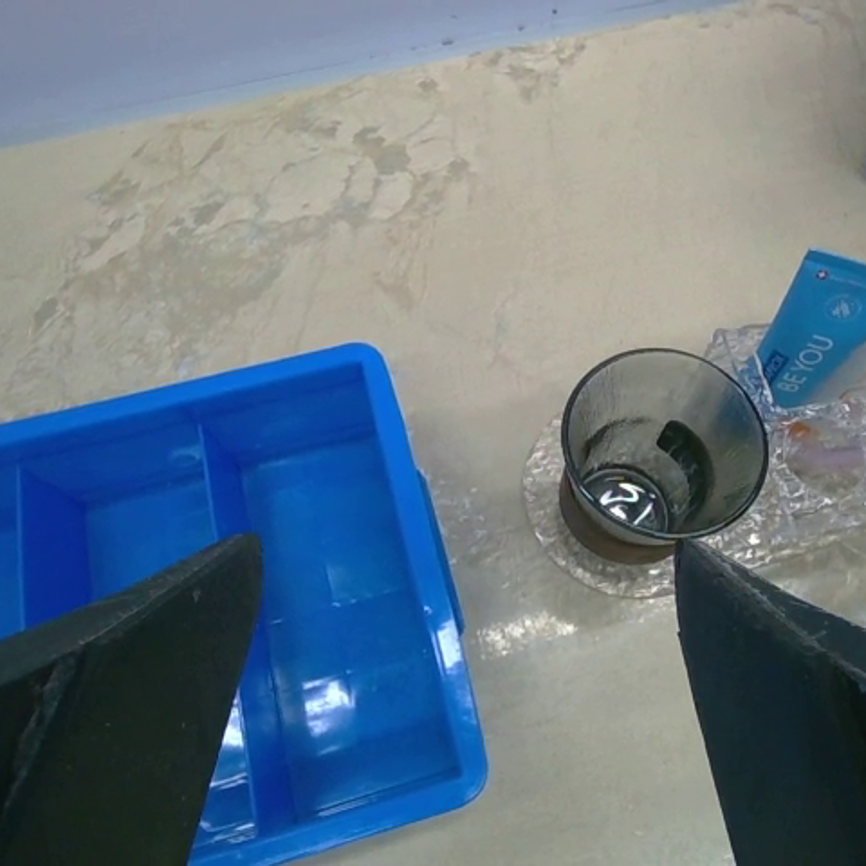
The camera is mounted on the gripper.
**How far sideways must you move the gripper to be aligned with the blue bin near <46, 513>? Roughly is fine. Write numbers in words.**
Left: twenty-one centimetres.

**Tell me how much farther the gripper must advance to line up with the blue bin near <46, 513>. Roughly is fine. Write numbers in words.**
Eleven centimetres.

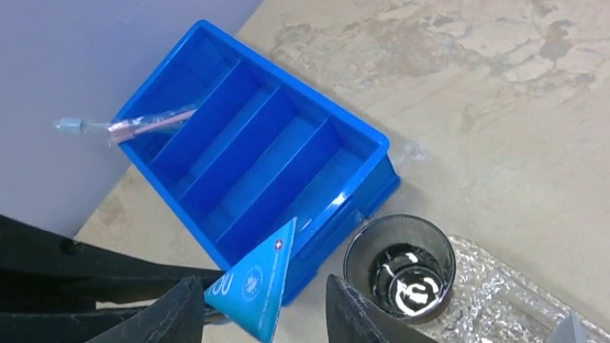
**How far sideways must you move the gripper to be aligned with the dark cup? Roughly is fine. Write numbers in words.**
Right: twelve centimetres.

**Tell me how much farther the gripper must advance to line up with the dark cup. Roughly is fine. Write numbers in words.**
Fifteen centimetres.

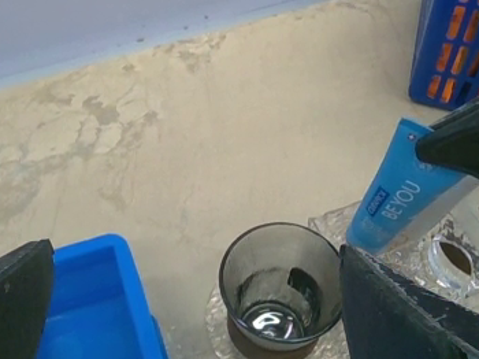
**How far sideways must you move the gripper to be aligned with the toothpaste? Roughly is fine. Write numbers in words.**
Right: eleven centimetres.

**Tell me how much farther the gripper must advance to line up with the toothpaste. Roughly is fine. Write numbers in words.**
Eleven centimetres.

